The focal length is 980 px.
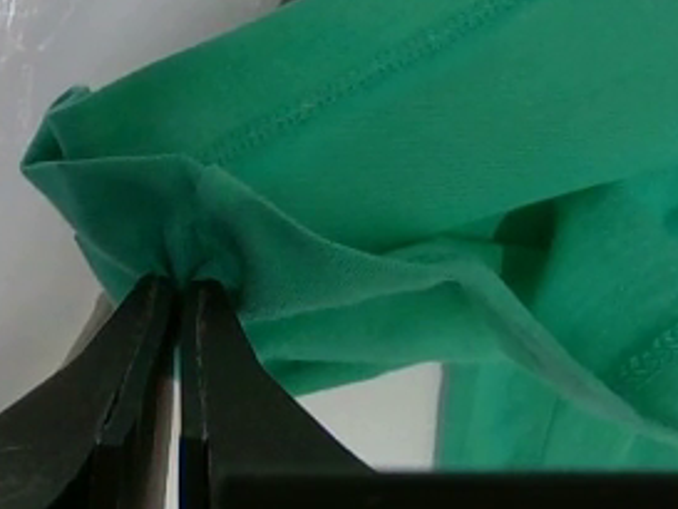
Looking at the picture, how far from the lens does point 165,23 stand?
270 millimetres

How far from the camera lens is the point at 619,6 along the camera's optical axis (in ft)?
0.802

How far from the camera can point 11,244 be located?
31.0cm

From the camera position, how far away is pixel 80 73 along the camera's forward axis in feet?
0.911

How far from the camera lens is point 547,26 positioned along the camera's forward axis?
0.243 meters

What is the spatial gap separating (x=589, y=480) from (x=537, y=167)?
0.228 m

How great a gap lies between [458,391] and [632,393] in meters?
0.062

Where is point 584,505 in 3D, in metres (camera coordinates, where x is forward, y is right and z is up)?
(0.035, 0.008, -0.008)

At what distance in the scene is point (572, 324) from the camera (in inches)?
11.34

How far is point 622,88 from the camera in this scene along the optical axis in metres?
0.254

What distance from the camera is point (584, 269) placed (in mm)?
285

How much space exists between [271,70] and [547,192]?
86 millimetres

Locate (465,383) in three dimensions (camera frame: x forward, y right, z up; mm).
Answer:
(329, 40, -41)

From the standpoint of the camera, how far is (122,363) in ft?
0.341

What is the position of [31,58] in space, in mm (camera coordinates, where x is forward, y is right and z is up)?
(276, -91, 58)
